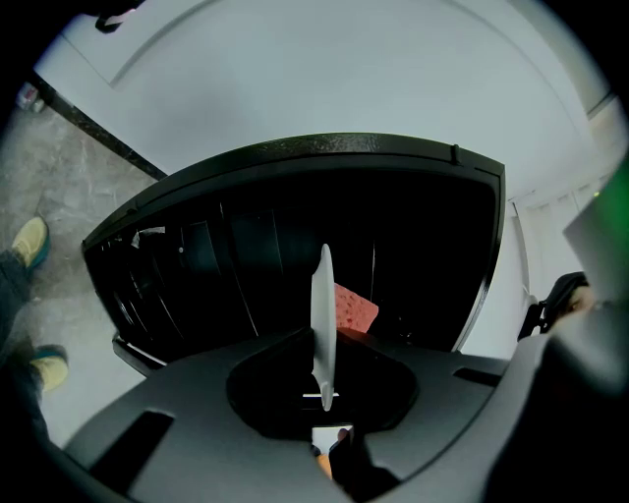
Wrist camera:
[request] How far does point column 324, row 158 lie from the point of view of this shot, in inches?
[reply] The camera is 4.3 in from point column 324, row 158.
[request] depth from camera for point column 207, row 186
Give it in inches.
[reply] Around 4.5 in.
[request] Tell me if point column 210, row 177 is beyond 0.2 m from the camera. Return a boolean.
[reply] False
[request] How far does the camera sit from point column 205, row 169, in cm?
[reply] Looks like 10.9 cm.
